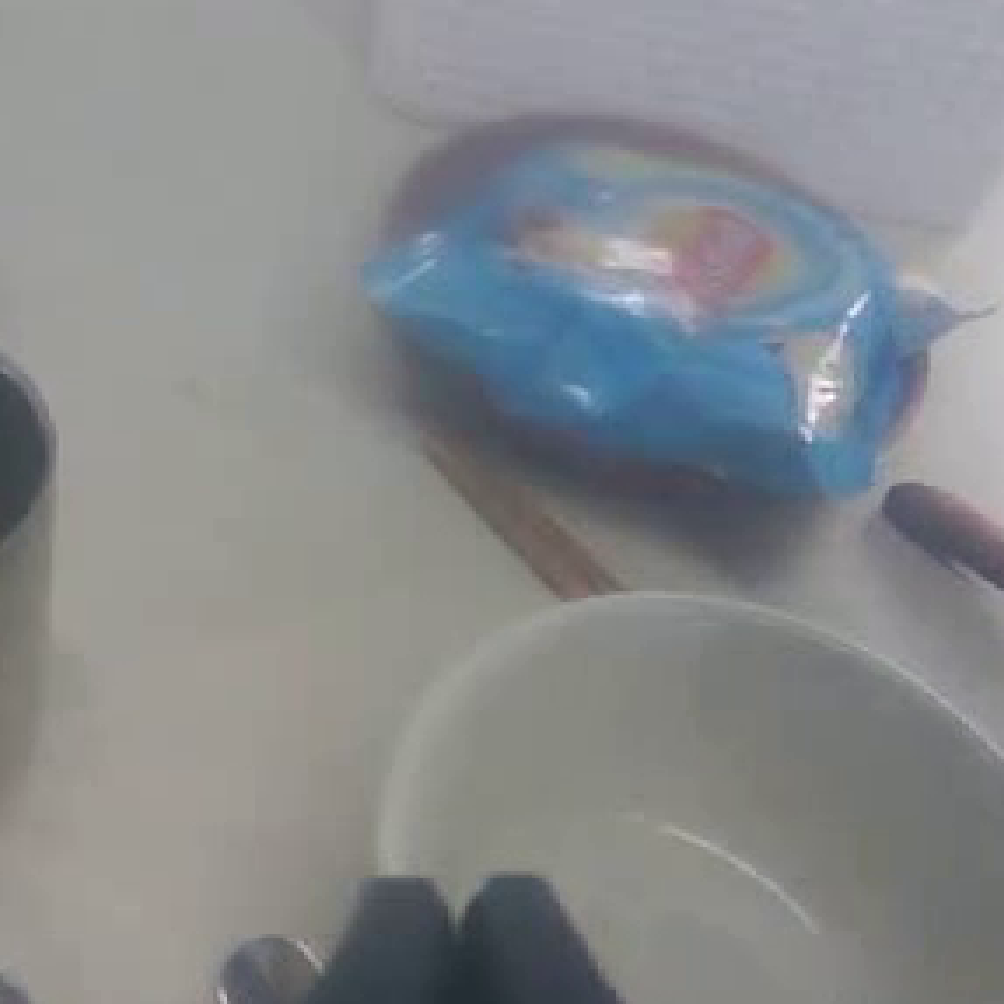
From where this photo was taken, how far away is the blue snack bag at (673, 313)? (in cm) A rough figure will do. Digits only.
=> 43
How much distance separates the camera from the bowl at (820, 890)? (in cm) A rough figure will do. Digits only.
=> 36
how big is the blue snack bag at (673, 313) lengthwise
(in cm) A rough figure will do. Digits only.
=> 13
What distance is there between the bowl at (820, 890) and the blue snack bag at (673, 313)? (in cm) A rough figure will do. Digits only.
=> 15
